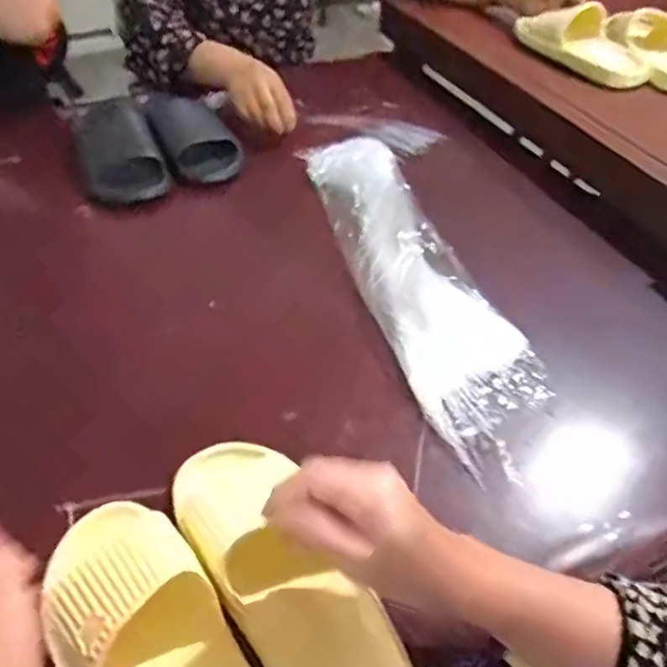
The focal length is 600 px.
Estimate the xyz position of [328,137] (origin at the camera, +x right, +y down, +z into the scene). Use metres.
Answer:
(-0.009, -0.313, 0.959)

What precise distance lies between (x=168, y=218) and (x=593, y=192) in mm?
558

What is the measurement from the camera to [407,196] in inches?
29.57

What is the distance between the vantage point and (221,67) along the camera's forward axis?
0.918 metres

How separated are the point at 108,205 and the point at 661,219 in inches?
27.40

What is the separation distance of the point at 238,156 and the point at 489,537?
1.980ft

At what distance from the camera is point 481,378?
57.3cm

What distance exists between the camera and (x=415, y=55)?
1119 mm

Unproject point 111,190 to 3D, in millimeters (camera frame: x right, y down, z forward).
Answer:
(-308, -198, 833)

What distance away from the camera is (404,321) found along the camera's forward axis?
2.007 feet

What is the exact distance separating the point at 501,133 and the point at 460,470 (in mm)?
614

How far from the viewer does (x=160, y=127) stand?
0.880 metres

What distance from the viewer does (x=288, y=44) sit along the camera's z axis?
48.57 inches

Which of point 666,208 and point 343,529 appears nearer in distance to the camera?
point 343,529

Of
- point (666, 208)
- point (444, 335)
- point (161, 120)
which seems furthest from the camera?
point (161, 120)

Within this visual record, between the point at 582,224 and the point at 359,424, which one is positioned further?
the point at 582,224

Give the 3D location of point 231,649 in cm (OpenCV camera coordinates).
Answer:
(-6.7, 20.9, 39.7)

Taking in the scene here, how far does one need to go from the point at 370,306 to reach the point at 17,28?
28.02 inches

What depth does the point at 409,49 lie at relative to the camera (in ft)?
3.684

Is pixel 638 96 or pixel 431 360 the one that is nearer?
pixel 431 360

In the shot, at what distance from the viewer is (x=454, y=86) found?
3.443 feet

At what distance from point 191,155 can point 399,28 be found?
1.711 feet

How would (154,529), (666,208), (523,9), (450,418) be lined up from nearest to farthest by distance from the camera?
(154,529)
(450,418)
(666,208)
(523,9)
